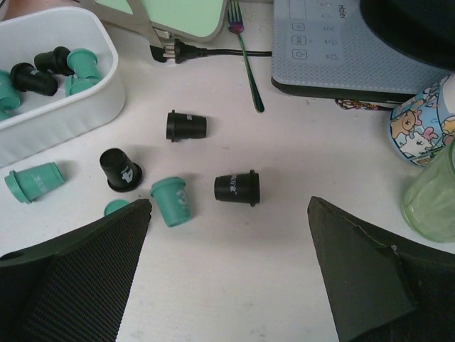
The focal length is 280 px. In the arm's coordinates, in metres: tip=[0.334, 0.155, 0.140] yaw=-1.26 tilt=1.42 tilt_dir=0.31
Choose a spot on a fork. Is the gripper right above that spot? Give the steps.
Fork: pixel (236, 26)
Spot straight below the gripper: (227, 264)
Offset right in the picture ≈ 0.013 m
Offset up in the picture ≈ 0.341 m
Picture right, in the arm's axes = (cos(yaw), sin(yaw)) = (cos(-1.26), sin(-1.26)) = (0.306, -0.952)
Picture up, in the arm's axes = (-sin(yaw), cos(yaw)) = (0.952, 0.306)
Move = offset right · picture right + offset up · picture up = 0.013 · (0.306, -0.952) + 0.341 · (0.952, 0.306) = (0.329, 0.092) m
New position = tip + move = (0.334, 0.155) + (0.329, 0.092) = (0.663, 0.247) m
Distance to move = √(0.329² + 0.092²) = 0.342 m
Lined up (within 0.02 m)? 0.342 ≥ 0.02, so no
